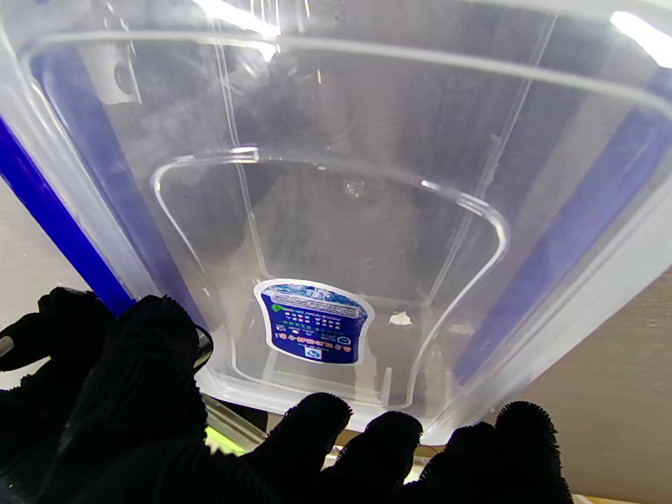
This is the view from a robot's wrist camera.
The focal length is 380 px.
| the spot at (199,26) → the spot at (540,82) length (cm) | 8.9 |
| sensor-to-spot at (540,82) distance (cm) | 10.0 |
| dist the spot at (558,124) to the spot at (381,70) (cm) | 4.9 |
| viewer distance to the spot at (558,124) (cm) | 10.6 |
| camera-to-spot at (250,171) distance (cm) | 12.7 |
